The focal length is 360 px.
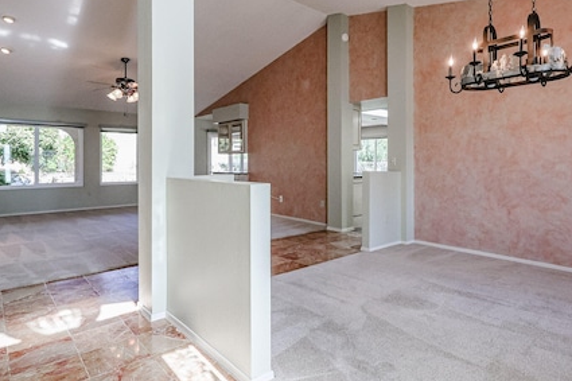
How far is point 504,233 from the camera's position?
410 cm

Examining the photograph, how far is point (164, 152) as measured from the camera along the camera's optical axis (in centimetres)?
268

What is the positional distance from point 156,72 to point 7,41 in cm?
424

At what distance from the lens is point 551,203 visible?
3706mm

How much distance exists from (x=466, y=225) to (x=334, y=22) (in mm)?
3656

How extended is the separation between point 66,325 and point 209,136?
739 centimetres

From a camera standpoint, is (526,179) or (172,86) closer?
(172,86)

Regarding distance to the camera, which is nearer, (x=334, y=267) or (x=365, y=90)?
(x=334, y=267)

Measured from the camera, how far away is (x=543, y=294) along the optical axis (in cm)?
305

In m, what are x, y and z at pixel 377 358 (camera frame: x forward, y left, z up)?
(2.14, -0.55, -0.98)

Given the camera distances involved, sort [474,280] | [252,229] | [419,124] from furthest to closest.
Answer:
[419,124] → [474,280] → [252,229]

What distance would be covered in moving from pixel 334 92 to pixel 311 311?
3.80 meters

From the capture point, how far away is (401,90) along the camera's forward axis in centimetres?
475

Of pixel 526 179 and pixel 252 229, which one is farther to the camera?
pixel 526 179

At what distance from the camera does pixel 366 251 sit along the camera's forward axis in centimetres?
453

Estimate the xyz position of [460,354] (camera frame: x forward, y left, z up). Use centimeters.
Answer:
(215, -106, -98)

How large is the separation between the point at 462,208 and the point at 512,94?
1.49m

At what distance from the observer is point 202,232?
2.27 meters

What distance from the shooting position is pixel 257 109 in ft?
24.6

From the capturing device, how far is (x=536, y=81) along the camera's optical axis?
2.25 m

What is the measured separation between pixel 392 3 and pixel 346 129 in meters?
1.95

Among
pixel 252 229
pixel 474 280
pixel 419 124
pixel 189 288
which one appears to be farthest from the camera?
pixel 419 124

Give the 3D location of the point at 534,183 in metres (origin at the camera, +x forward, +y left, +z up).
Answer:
(3.80, -2.81, 0.08)
